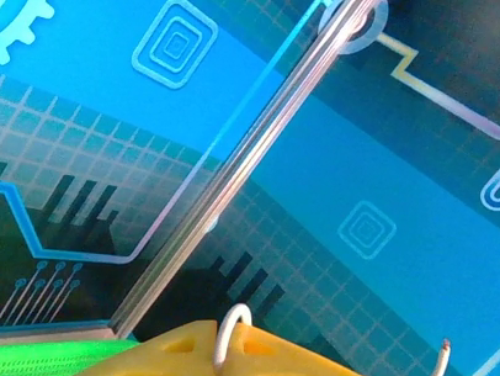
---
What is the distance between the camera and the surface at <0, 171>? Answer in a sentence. I'd estimate 0.593 m.
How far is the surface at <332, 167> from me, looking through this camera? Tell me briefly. 0.831 m, roughly.
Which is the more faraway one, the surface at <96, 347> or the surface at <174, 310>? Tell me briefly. Farther: the surface at <174, 310>
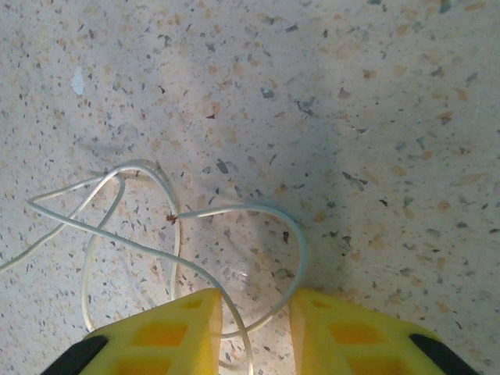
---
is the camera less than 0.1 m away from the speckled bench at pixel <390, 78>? yes
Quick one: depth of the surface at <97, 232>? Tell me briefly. Roughly 0.128 m from the viewpoint.
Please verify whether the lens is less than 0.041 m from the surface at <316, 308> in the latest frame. no
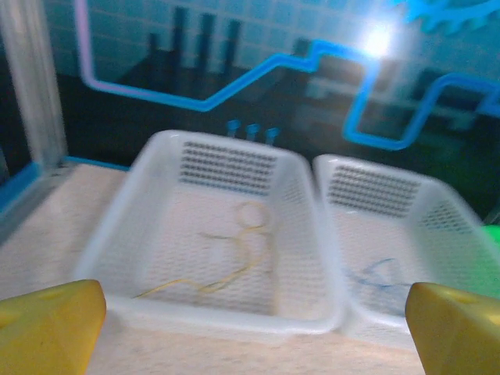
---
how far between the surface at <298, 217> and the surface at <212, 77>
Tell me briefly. Somewhere around 0.275 m.
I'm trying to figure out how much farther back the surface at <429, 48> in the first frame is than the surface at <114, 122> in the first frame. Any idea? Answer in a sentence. It's 0.103 m farther away.
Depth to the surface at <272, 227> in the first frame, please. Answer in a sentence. That's 0.872 m.
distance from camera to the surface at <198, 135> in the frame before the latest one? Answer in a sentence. Its depth is about 0.099 m.
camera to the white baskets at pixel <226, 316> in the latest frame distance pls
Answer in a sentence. It's about 0.270 m away.
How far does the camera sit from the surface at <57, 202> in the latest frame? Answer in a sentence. It's about 0.481 m away.
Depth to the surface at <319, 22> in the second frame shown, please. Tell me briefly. 0.078 m.
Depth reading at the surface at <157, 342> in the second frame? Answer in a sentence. The surface at <157, 342> in the second frame sits about 0.075 m away.
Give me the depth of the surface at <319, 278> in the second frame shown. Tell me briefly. Somewhere near 0.089 m.
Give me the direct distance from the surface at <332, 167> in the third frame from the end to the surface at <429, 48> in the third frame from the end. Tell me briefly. Around 0.242 m.
